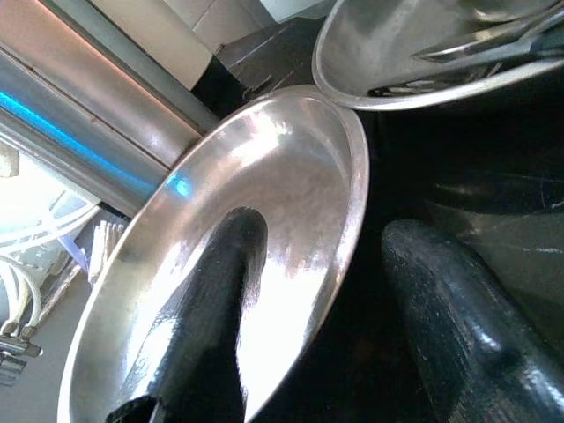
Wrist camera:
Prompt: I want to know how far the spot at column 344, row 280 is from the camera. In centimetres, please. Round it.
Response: 10

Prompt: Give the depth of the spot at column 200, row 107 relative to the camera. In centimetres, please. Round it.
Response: 27

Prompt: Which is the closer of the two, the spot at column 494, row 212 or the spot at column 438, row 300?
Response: spot at column 438, row 300

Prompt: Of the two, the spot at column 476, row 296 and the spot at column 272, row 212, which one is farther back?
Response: spot at column 272, row 212

